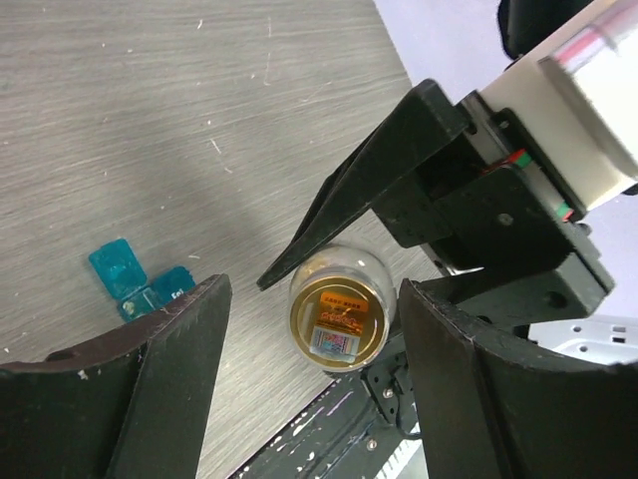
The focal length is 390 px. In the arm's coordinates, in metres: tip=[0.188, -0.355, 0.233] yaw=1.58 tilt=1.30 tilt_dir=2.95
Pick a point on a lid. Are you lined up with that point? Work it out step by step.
Lid: at (340, 326)
Where the gripper would land if lowered vertically: (313, 285)
Gap right in the picture ≈ 0.011 m
Gap up in the picture ≈ -0.015 m
Picture right, in the arm's axes = (cos(yaw), sin(yaw)) = (cos(1.58), sin(1.58)) = (-0.009, 1.000)
Picture up, in the arm's axes = (-sin(yaw), cos(yaw)) = (-1.000, -0.009)
Move = gap right · picture right + gap up · picture up = 0.011 · (-0.009, 1.000) + (-0.015) · (-1.000, -0.009) = (0.015, 0.011) m
Target = tip + move = (0.188, -0.355) + (0.015, 0.011) = (0.203, -0.344) m
Distance to move = √(0.015² + 0.011²) = 0.019 m
Lined up (within 0.02 m)? 0.019 < 0.02, so yes
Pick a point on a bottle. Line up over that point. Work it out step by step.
Bottle: at (342, 289)
Where the gripper would land if lowered vertically: (313, 285)
Gap right in the picture ≈ 0.007 m
Gap up in the picture ≈ -0.002 m
Picture right, in the arm's axes = (cos(yaw), sin(yaw)) = (cos(1.58), sin(1.58)) = (-0.009, 1.000)
Picture up, in the arm's axes = (-sin(yaw), cos(yaw)) = (-1.000, -0.009)
Move = gap right · picture right + gap up · picture up = 0.007 · (-0.009, 1.000) + (-0.002) · (-1.000, -0.009) = (0.002, 0.007) m
Target = tip + move = (0.188, -0.355) + (0.002, 0.007) = (0.190, -0.348) m
Distance to move = √(0.002² + 0.007²) = 0.007 m
Lined up already (within 0.02 m)? 0.007 < 0.02, so yes
